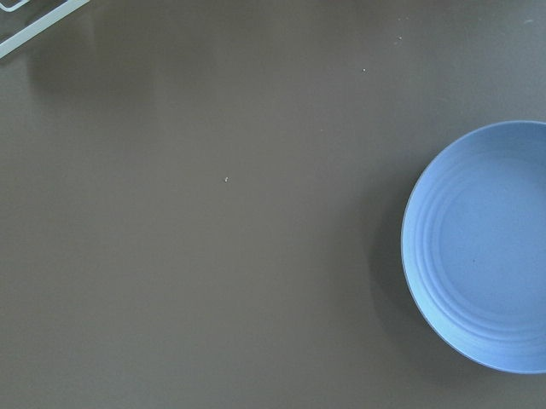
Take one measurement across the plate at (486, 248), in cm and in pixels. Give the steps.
Real size ≈ 20.6 cm
Opposite edges: (473, 131), (473, 360)
Size in the image = 360 - 131 = 229 px
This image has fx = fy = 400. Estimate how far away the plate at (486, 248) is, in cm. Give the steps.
Depth = focal length × real size / size in the image = 400 × 20.6 / 229 = 36.0 cm
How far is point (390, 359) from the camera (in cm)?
37.4
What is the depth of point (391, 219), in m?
0.383
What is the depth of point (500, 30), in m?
0.393
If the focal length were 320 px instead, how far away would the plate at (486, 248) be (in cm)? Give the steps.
Depth = focal length × real size / size in the image = 320 × 20.6 / 229 = 28.8 cm
